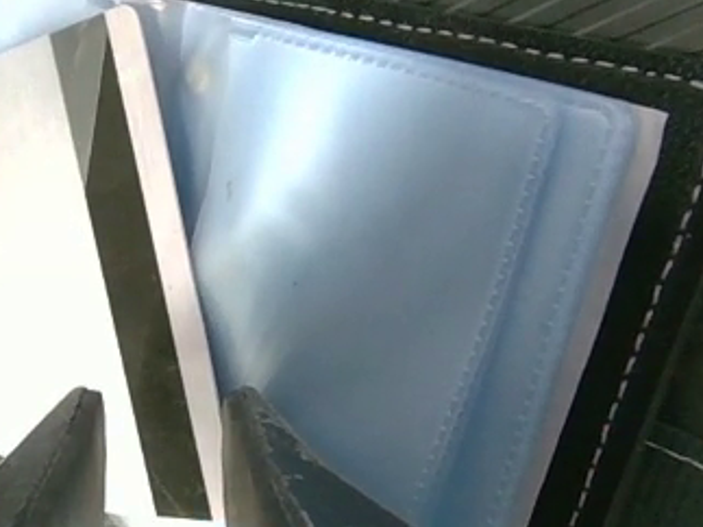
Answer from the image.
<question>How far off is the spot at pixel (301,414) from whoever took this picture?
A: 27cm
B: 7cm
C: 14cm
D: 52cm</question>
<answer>C: 14cm</answer>
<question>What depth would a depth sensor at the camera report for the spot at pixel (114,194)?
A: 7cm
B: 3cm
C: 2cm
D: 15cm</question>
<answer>D: 15cm</answer>
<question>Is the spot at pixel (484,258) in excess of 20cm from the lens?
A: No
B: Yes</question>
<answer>A: No</answer>
